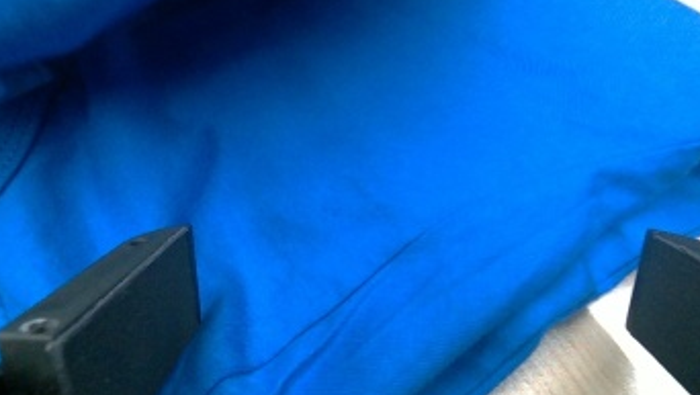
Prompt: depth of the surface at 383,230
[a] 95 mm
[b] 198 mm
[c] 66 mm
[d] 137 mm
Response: a

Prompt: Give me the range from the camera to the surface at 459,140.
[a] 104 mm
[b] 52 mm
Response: a

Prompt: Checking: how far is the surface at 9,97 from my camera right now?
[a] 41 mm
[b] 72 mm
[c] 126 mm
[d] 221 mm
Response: c

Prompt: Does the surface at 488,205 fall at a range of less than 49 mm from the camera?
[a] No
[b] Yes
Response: a

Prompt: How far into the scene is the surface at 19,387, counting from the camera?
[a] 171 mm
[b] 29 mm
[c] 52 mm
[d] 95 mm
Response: c

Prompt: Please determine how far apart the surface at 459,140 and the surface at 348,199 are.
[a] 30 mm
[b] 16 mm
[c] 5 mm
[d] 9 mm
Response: a

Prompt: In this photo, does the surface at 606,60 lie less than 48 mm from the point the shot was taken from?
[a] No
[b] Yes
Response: a

